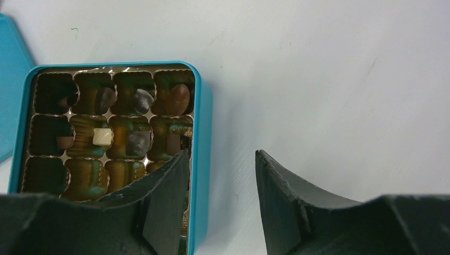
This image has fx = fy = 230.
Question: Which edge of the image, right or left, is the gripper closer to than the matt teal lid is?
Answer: right

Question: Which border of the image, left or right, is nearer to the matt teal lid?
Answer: left

